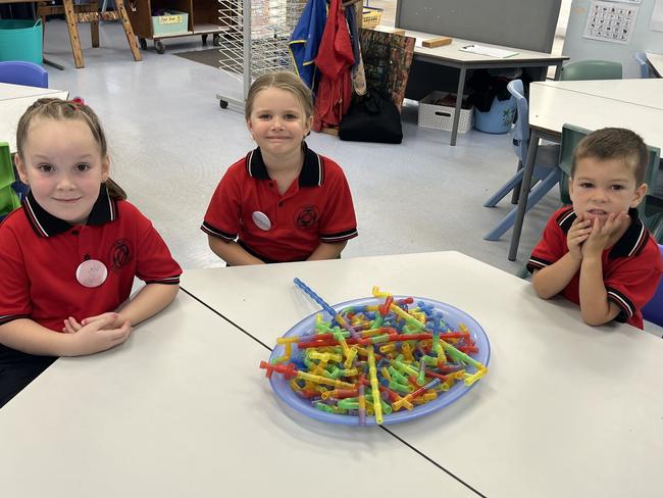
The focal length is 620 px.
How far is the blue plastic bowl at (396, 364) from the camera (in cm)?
101.7
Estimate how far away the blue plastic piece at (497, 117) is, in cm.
470.3
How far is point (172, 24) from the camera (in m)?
6.684
